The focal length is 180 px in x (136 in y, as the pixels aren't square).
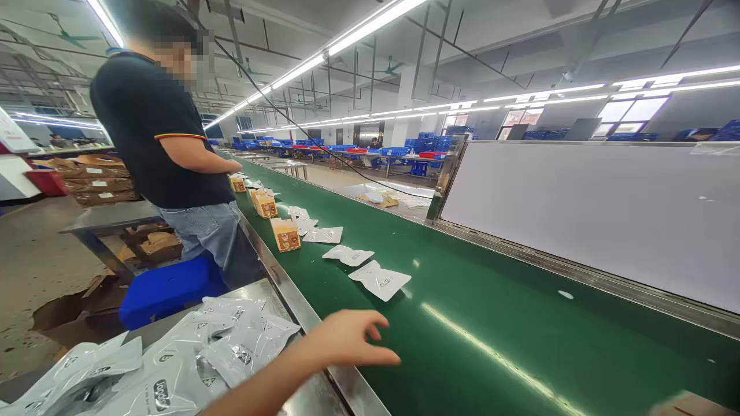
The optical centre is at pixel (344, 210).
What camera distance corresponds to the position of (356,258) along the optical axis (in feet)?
1.800

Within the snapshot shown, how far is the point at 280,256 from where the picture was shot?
611 mm

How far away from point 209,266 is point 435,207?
46.27 inches

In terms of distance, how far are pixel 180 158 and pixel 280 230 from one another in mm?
440

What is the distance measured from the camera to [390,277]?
47.3 cm

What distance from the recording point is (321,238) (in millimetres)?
686

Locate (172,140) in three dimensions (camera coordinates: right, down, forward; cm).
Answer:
(-51.0, -27.6, 54.3)

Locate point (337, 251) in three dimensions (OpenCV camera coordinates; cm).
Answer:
(-2.2, 17.3, 59.1)

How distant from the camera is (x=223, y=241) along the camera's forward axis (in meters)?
0.851

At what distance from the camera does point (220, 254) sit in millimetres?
890

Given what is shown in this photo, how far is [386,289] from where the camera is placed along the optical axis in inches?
17.30

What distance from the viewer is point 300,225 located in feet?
2.580

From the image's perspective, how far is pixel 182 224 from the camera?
77.2 centimetres

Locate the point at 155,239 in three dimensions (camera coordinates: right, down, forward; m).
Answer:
(-1.839, 0.368, 1.776)
